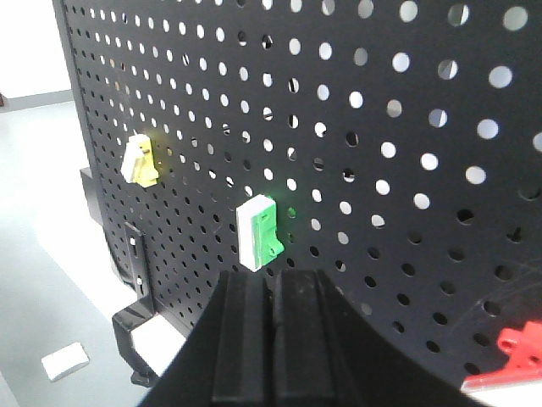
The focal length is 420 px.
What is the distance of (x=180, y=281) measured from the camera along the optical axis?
34.2 centimetres

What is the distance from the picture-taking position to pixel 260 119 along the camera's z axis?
205mm

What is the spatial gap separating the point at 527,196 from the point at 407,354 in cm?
9.4

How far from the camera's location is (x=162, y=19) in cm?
23.2

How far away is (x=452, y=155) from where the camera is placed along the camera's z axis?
0.14m

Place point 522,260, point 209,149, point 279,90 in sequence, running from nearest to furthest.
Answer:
point 522,260
point 279,90
point 209,149

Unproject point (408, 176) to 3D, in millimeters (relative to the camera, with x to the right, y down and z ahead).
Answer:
(53, -5, 160)

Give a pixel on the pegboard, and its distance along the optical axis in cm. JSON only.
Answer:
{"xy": [423, 101], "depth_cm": 14.5}

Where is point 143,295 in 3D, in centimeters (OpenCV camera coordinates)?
(-12.1, 10.2, 40.4)

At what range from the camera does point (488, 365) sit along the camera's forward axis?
0.546 ft

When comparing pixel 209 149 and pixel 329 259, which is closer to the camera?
pixel 329 259

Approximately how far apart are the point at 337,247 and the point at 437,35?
0.10m

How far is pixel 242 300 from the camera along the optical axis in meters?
0.10

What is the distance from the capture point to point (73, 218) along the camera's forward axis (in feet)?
1.87

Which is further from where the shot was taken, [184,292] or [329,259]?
[184,292]

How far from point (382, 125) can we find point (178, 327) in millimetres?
295

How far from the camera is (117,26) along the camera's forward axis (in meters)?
0.27

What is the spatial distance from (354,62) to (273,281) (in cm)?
13.8
